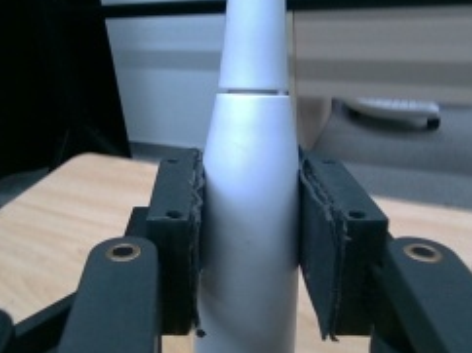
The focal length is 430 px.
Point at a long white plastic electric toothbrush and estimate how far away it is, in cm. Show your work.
Pixel: (248, 236)
Edge pixels: (205, 156), (297, 160)
Apparent span = √((297 − 205)² + (160 − 156)²) = 92 px
Physical span ≈ 2.1 cm
Distance from the camera = focal length × physical span ÷ apparent span = 430 × 2.1 ÷ 92 = 9.8 cm
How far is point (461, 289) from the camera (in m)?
0.06
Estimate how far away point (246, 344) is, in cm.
9.6
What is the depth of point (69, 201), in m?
0.54
